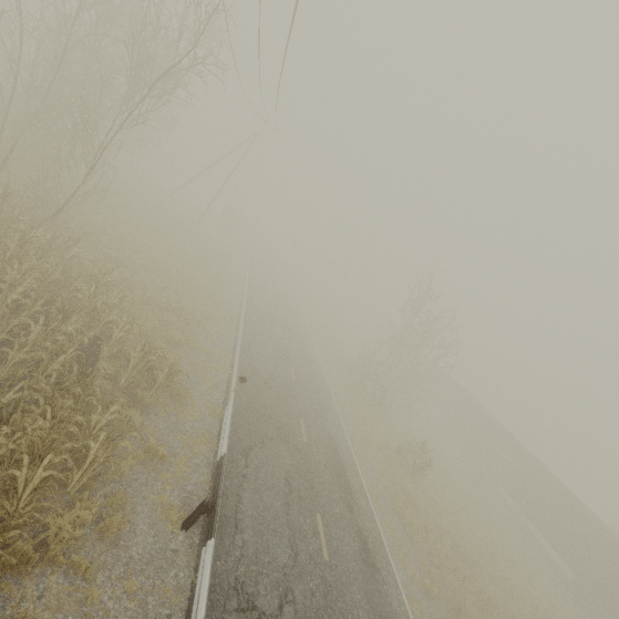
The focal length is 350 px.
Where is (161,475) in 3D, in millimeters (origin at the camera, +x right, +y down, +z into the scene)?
(-3540, 3993, 8583)

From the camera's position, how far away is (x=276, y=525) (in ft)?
31.6

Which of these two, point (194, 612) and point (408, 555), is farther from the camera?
point (408, 555)

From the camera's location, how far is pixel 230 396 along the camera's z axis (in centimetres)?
1359

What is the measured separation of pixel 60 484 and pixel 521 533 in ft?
110

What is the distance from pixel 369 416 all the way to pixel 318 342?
10.5m

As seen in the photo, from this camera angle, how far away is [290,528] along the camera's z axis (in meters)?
9.88

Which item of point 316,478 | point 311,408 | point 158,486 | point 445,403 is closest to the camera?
point 158,486

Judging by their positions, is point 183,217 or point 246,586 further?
point 183,217

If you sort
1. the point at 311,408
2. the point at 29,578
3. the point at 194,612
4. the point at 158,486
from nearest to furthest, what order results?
the point at 29,578 → the point at 194,612 → the point at 158,486 → the point at 311,408

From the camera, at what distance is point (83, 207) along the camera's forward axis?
717 inches

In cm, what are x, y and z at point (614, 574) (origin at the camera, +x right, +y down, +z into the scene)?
(1992, 1732, 2221)

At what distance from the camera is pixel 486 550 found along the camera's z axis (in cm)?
1933

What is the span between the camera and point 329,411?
19.6m

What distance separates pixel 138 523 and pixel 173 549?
0.90 meters

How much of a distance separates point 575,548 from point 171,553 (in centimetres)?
3033

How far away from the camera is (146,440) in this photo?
926 centimetres

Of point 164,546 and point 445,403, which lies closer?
point 164,546

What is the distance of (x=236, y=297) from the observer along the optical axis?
2538 centimetres

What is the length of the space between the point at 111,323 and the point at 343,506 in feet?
33.1
